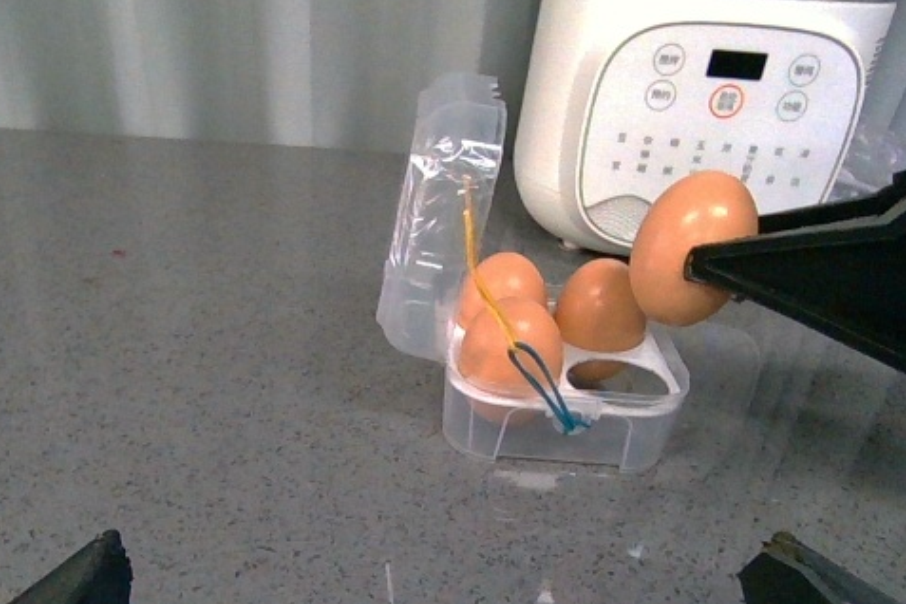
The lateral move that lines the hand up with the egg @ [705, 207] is eleven centimetres to the right.
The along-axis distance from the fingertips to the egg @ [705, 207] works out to nineteen centimetres.
